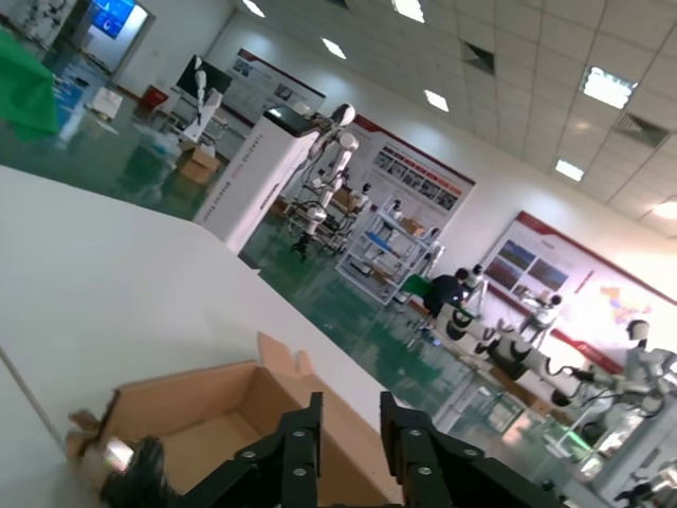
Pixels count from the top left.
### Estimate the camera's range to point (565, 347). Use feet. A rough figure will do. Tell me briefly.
Approximately 20ft.

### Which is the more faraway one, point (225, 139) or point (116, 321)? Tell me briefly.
Point (225, 139) lies farther out.

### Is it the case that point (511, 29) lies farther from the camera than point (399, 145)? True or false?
false

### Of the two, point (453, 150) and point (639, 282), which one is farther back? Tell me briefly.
That would be point (453, 150).

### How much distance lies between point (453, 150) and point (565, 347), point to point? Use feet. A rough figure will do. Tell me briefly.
Around 12ft, point to point.

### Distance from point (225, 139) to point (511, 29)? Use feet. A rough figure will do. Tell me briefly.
Just about 17ft.

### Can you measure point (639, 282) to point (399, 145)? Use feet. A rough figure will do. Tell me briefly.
I'd say 14ft.

